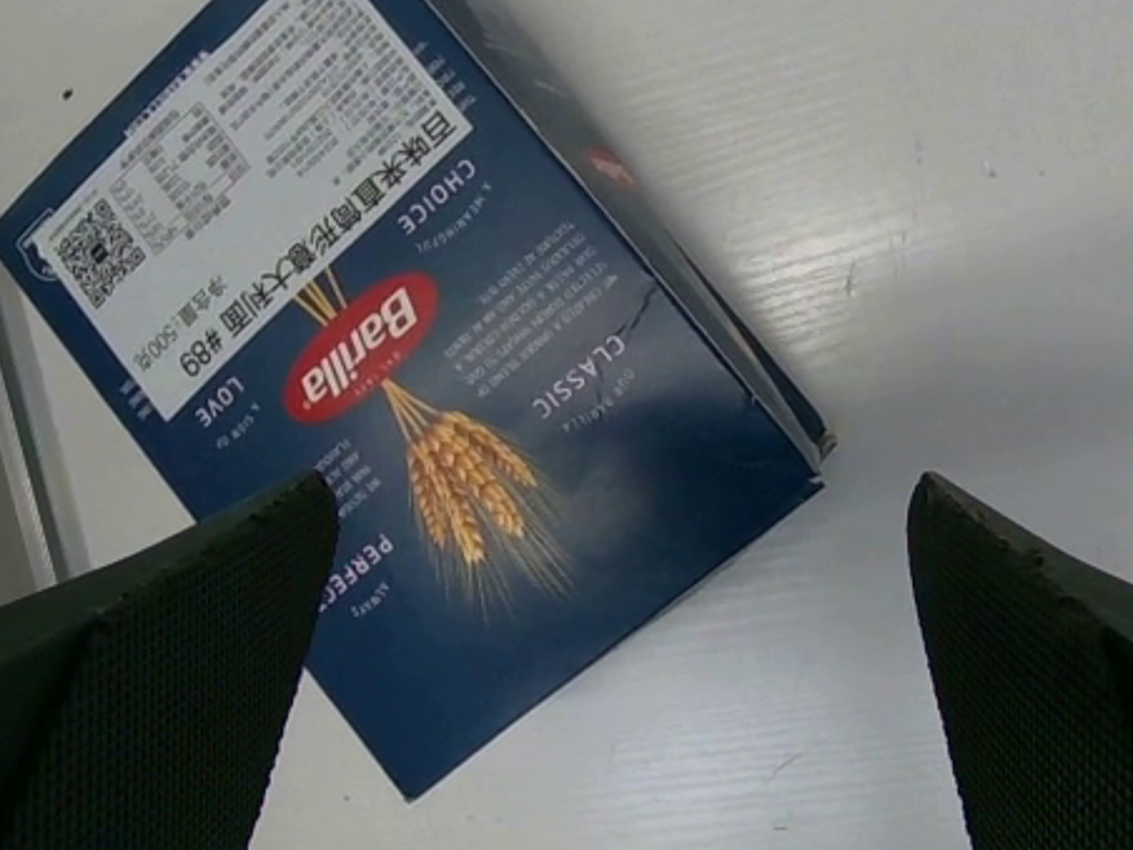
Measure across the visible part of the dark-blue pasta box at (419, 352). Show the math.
Actual size ≈ 19.2 cm
Opposite edges: (178, 34), (633, 633)
Size in the image = √((633 − 178)² + (633 − 34)²) = 752 px
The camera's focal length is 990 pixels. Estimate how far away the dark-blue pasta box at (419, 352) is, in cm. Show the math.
Depth = focal length × actual size / size in the image = 990 × 19.2 / 752 = 25.3 cm
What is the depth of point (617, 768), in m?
0.318
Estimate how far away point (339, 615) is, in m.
0.250
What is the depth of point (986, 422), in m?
0.286
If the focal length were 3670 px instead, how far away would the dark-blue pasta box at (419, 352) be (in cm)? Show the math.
Depth = focal length × actual size / size in the image = 3670 × 19.2 / 752 = 93.7 cm
